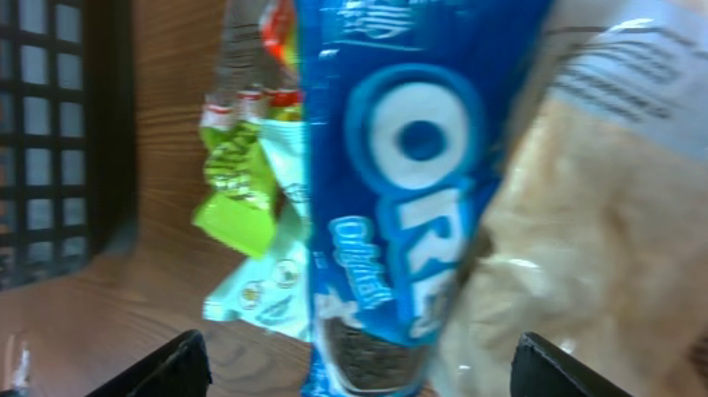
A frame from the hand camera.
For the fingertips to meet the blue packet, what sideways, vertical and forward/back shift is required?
Right by 0.011 m, up by 0.067 m, forward by 0.013 m.
